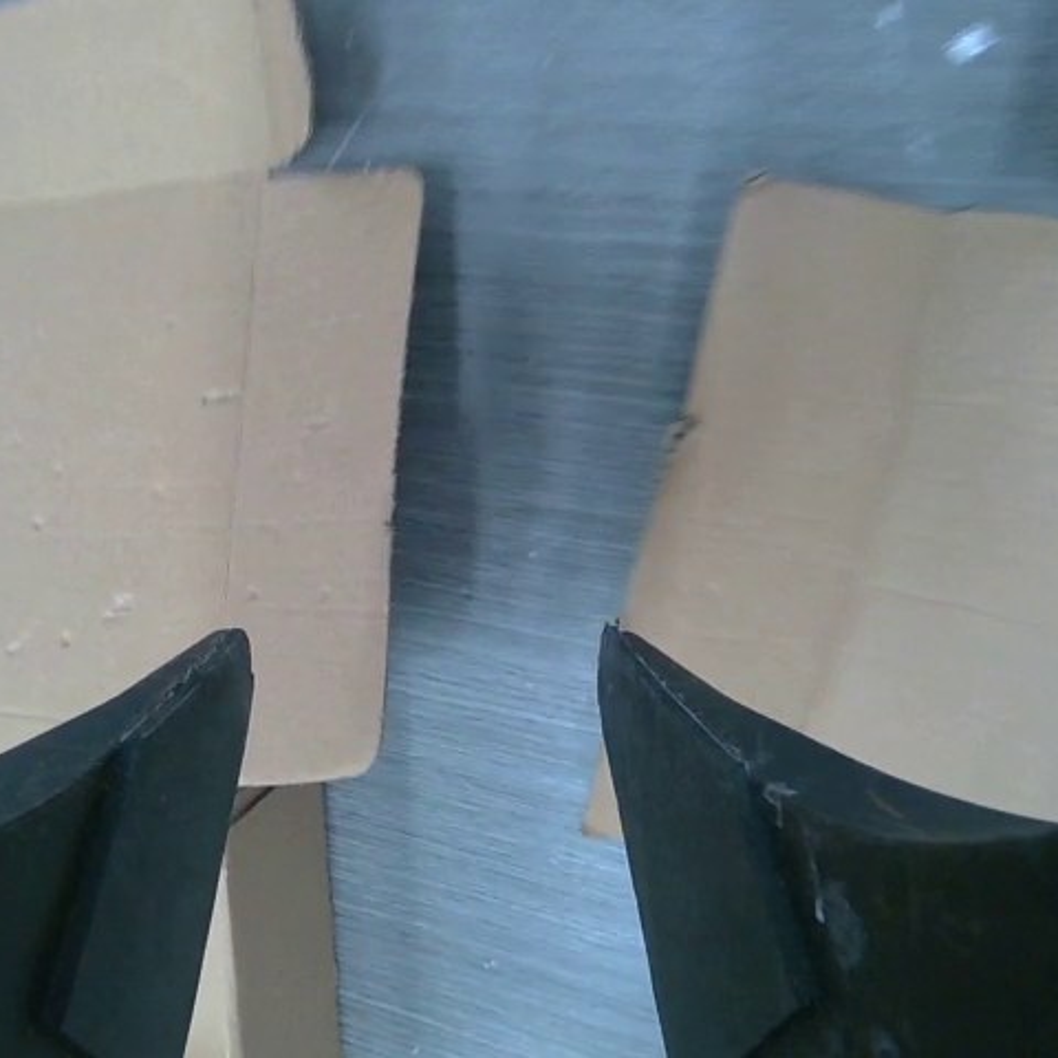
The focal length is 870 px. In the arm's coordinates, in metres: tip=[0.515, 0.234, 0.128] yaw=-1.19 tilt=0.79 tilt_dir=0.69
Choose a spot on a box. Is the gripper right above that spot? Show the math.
Box: at (272, 964)
Where the gripper would land: (535, 551)
Offset right in the image ~ -0.077 m
Offset up in the image ~ -0.130 m
Image right, in the arm's axes = (cos(yaw), sin(yaw)) = (cos(-1.19), sin(-1.19)) = (0.372, -0.928)
Image up, in the arm's axes = (-sin(yaw), cos(yaw)) = (0.928, 0.372)
Move = offset right * image right + offset up * image up = -0.077 * (0.372, -0.928) + (-0.130) * (0.928, 0.372) = (-0.149, 0.023) m
Goal = tip + move = (0.515, 0.234) + (-0.149, 0.023) = (0.366, 0.257) m
Distance to move = sqrt((-0.149)**2 + 0.023**2) = 0.151 m
Lined up (within 0.02 m)? 0.151 >= 0.02, so no
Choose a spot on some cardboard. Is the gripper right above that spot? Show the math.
Cardboard: at (893, 552)
Where the gripper would land: (535, 551)
Offset right in the image ~ 0.095 m
Offset up in the image ~ 0.004 m
Image right, in the arm's axes = (cos(yaw), sin(yaw)) = (cos(-1.19), sin(-1.19)) = (0.372, -0.928)
Image up, in the arm's axes = (-sin(yaw), cos(yaw)) = (0.928, 0.372)
Move = offset right * image right + offset up * image up = 0.095 * (0.372, -0.928) + 0.004 * (0.928, 0.372) = (0.039, -0.087) m
Goal = tip + move = (0.515, 0.234) + (0.039, -0.087) = (0.554, 0.147) m
Distance to move = sqrt(0.039**2 + (-0.087)**2) = 0.095 m
Lined up (within 0.02 m)? 0.095 >= 0.02, so no
